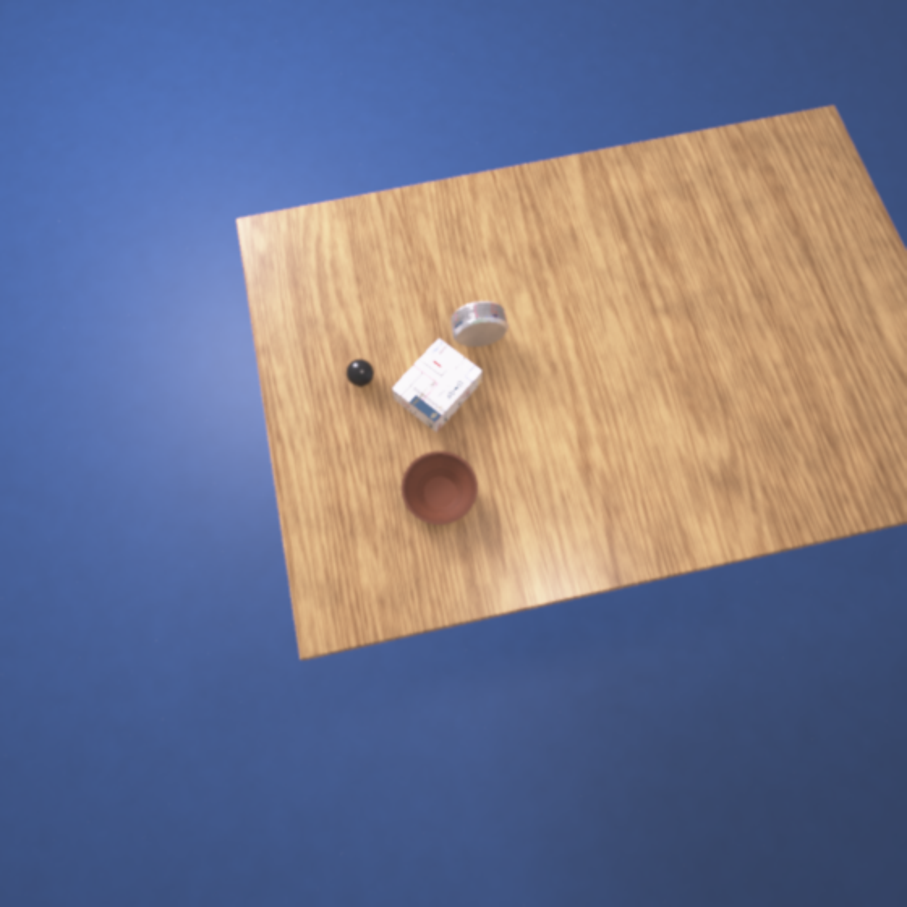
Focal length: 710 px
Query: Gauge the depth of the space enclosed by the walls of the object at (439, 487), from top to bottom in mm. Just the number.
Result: 28
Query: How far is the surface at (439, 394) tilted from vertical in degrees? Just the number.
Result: 90
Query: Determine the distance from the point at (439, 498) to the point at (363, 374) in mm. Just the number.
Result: 218
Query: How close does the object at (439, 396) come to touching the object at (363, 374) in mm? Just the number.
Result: 41
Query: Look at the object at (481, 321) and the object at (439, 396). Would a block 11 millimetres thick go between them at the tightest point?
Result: Yes.
